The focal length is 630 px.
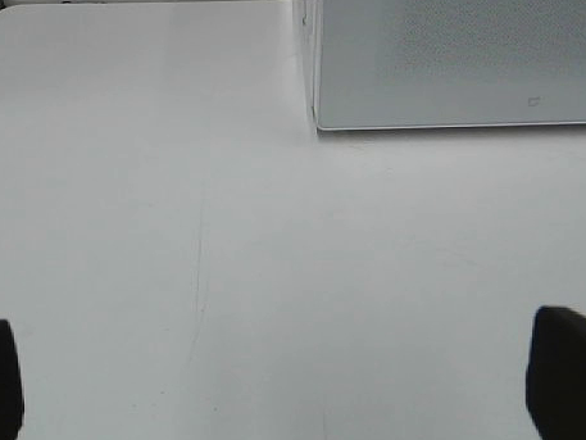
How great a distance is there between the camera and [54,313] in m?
0.39

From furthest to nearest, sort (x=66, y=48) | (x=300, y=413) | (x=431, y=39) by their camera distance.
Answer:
(x=66, y=48)
(x=431, y=39)
(x=300, y=413)

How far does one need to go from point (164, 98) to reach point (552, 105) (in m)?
0.31

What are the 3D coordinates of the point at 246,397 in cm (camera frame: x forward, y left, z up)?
(35.3, 2.5, -9.6)

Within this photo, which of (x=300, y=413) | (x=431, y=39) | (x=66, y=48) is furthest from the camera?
(x=66, y=48)

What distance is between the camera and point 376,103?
0.47 meters

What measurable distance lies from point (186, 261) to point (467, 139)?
234mm

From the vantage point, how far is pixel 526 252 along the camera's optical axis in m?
0.42

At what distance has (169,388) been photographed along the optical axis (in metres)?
0.36

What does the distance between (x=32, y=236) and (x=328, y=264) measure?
0.20 meters

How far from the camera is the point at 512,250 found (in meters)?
0.42

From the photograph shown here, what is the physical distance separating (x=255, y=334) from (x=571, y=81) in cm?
28.6

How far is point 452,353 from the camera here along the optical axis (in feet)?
1.21

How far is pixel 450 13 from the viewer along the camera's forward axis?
0.41 metres

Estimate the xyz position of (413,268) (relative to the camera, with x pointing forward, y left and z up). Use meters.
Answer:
(0.409, -0.076, -0.031)

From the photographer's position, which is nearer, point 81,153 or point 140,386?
point 140,386

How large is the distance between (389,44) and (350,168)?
0.310ft

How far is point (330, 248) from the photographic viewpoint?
0.42m

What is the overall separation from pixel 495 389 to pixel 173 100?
0.33m

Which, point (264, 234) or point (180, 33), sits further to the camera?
point (180, 33)

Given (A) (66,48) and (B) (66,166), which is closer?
(B) (66,166)

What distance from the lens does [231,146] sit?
1.606ft

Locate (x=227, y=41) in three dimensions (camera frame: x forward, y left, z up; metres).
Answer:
(0.584, 0.061, 0.167)
